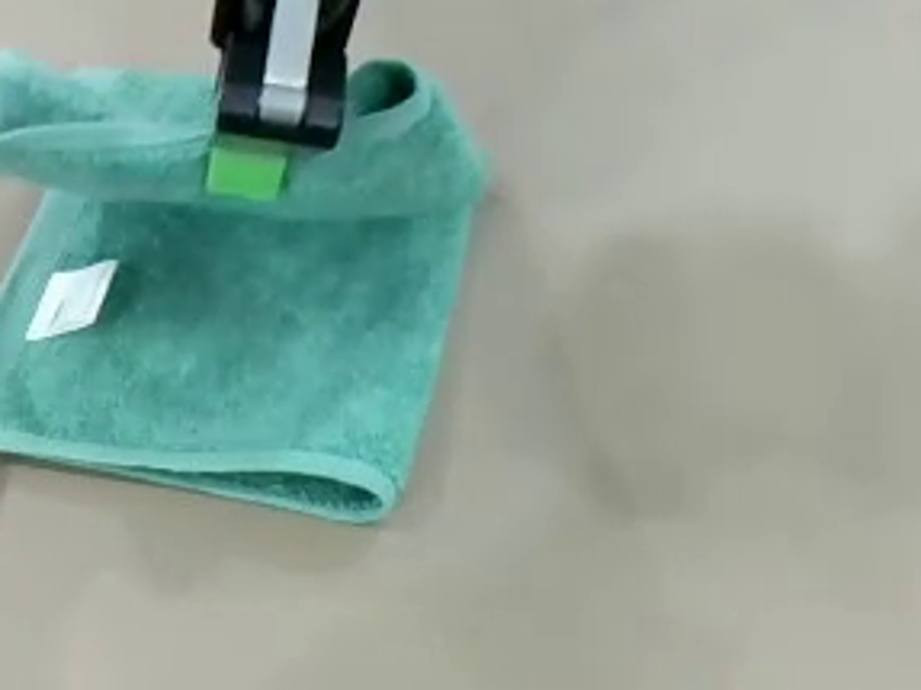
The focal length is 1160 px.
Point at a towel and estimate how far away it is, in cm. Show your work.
Location: (216, 328)
Endpoints: (4, 282), (456, 294)
Size in pixels = √((456 − 4)² + (294 − 282)²) = 452 px
Actual size ≈ 17.1 cm
Depth = focal length × actual size / size in pixels = 1160 × 17.1 / 452 = 43.9 cm
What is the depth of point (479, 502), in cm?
38.7
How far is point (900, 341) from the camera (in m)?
0.438
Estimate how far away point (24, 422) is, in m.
0.393
